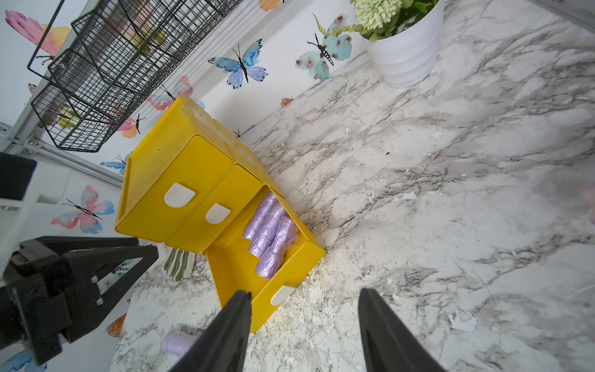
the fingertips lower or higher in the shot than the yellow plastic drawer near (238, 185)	Lower
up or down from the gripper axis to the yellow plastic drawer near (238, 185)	Down
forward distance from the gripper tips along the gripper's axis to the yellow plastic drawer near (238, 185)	26.7 cm
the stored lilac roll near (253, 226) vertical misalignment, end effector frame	Down 16.8 cm
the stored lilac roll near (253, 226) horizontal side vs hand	Left
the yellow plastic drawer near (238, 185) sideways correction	Left 10.9 cm
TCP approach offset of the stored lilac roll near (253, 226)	27.4 cm
